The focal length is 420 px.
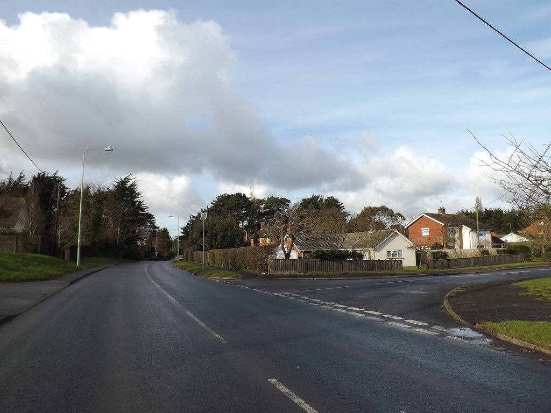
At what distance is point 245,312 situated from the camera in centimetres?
1242

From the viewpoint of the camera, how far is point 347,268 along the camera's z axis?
118ft

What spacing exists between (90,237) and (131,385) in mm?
60423

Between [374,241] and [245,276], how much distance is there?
2579 centimetres

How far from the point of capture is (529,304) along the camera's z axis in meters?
12.7

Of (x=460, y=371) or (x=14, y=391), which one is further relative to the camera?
(x=460, y=371)

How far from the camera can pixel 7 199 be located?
4647 centimetres

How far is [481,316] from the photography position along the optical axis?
11.4m

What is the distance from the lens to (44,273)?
82.6 feet

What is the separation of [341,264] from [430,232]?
121ft

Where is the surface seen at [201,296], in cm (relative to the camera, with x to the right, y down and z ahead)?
(-299, 362, 1712)

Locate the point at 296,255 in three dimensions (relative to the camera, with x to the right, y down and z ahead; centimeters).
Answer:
(272, 647, 5572)

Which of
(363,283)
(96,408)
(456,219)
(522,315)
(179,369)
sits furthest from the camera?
(456,219)

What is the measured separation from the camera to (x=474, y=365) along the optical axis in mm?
6953

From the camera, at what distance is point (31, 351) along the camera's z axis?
7672 mm

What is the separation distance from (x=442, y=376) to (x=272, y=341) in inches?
134

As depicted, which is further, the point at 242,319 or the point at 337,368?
the point at 242,319

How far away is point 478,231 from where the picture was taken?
180 ft

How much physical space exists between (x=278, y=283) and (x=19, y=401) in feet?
65.3

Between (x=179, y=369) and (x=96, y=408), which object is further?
(x=179, y=369)

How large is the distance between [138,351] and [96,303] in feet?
25.1

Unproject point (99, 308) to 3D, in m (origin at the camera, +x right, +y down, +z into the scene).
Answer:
(-5.49, 3.17, 13.20)

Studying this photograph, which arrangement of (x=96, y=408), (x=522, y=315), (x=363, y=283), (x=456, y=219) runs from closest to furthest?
(x=96, y=408) < (x=522, y=315) < (x=363, y=283) < (x=456, y=219)
